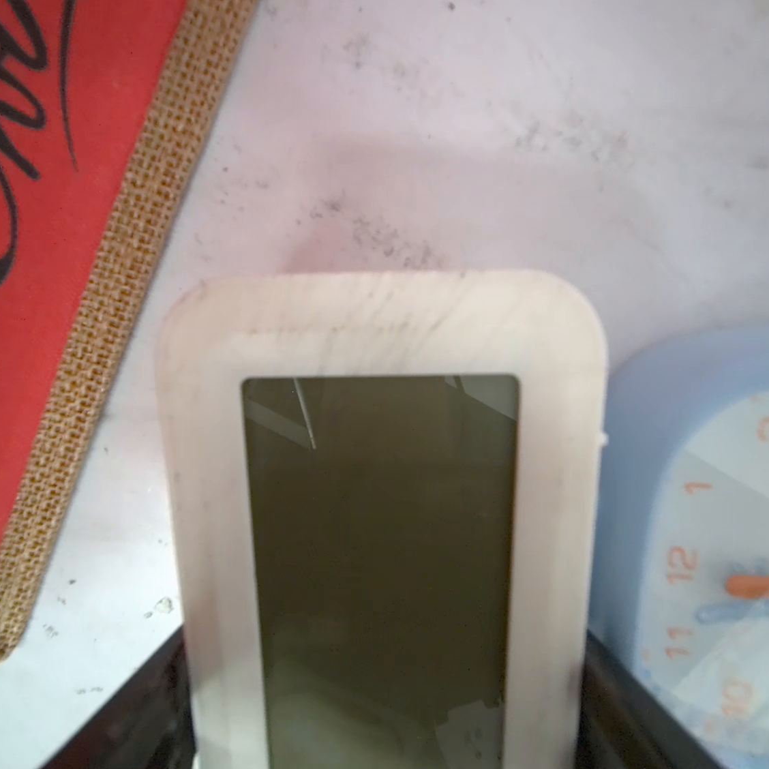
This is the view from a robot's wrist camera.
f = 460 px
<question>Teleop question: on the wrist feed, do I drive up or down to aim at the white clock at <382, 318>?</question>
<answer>up</answer>
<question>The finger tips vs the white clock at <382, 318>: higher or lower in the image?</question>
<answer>lower</answer>
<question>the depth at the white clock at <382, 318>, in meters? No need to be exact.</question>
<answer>about 0.07 meters</answer>
